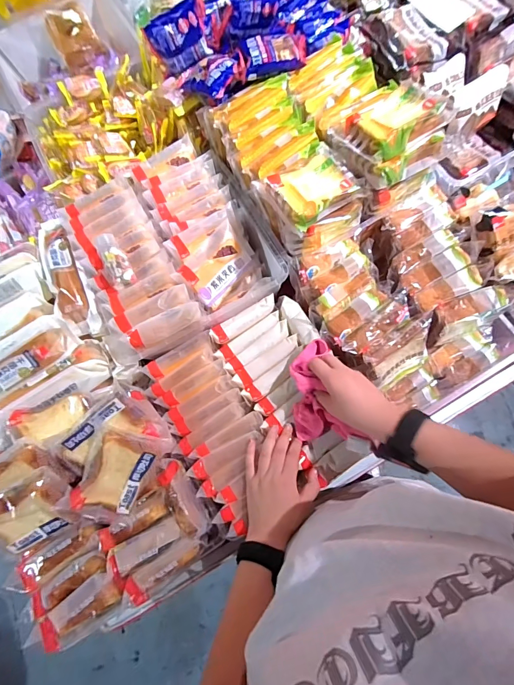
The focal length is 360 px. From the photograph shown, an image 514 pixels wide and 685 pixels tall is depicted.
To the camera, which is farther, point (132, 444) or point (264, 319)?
point (264, 319)

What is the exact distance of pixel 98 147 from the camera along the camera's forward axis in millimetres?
664

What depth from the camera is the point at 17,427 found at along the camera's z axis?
53.9cm

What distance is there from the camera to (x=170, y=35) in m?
0.608

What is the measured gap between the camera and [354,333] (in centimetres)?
56.8

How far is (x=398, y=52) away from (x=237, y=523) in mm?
775

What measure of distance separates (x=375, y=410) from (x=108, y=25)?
1104 millimetres

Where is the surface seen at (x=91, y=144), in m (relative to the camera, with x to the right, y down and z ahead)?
(-0.309, -0.370, 0.674)

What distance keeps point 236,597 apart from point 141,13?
1151 mm

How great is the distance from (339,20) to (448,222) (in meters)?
0.423

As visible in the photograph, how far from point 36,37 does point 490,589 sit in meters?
1.275

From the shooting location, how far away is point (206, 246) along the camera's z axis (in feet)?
1.906

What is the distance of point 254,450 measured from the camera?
0.545 meters

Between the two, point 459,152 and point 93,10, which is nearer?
point 459,152

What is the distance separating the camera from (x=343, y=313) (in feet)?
1.888

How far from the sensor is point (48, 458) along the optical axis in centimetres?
51.9

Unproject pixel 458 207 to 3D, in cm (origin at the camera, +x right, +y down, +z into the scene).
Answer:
(33.6, -22.4, 60.1)

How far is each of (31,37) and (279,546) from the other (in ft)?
3.952

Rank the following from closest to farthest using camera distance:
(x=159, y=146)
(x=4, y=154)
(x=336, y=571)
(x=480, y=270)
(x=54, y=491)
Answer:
(x=336, y=571) < (x=54, y=491) < (x=480, y=270) < (x=159, y=146) < (x=4, y=154)

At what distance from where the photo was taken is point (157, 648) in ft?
3.925

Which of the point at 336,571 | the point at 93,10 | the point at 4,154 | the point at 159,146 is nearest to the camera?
the point at 336,571

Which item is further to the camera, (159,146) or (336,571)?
(159,146)

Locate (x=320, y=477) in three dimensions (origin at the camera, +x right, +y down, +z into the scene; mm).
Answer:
(93, 198, 532)
